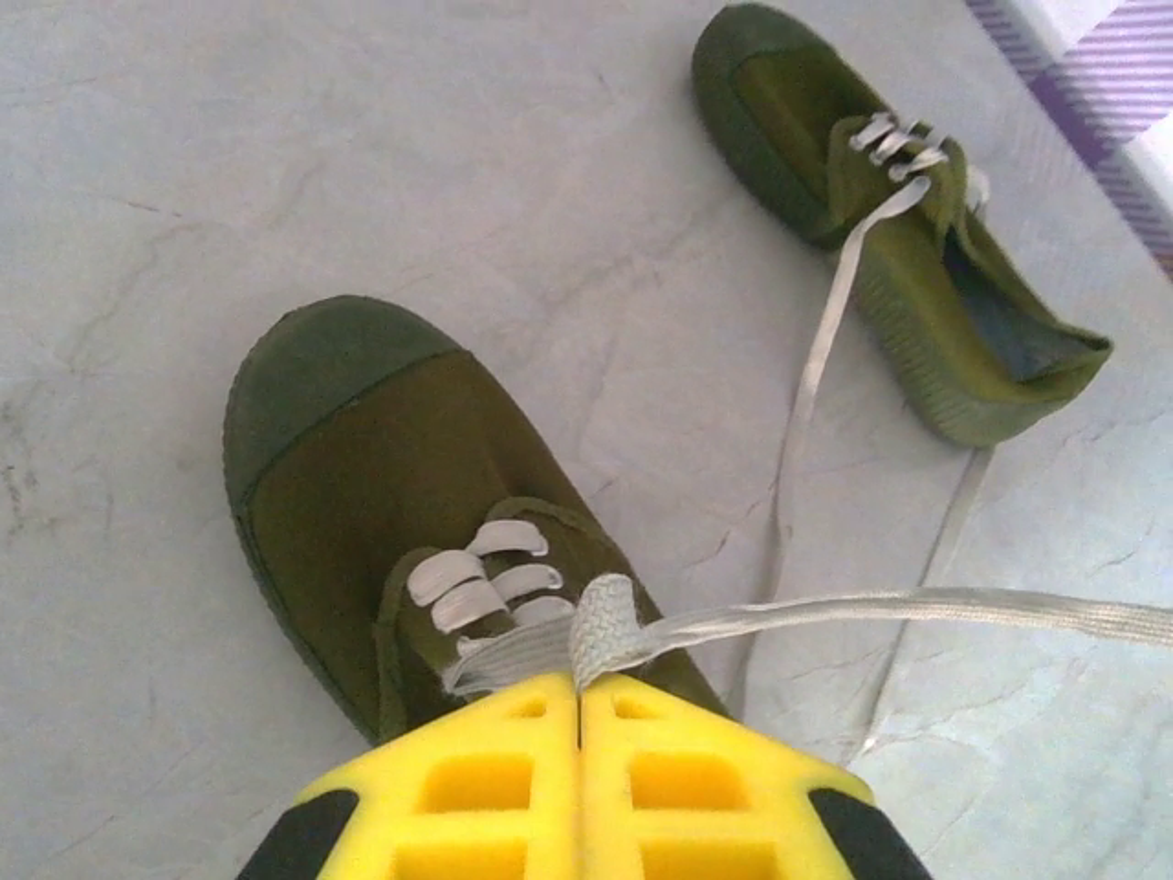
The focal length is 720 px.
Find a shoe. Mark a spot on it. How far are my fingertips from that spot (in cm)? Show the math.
Where the fingertips would meet: pixel (582, 714), depth ≈ 9.3 cm
Shoe: pixel (413, 527), depth ≈ 20.8 cm
Forward = object depth − fingertip depth = 20.8 − 9.3 = 11.5 cm
Right of the fingertips ≈ -4.8 cm
Down from the fingertips ≈ -1.1 cm
Distance = √(forward² + right² + down²) = √(11.5² + (-4.8)² + (-1.1)²) = 12.5 cm
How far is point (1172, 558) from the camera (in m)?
0.398
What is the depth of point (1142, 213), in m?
0.567
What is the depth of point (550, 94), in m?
0.353
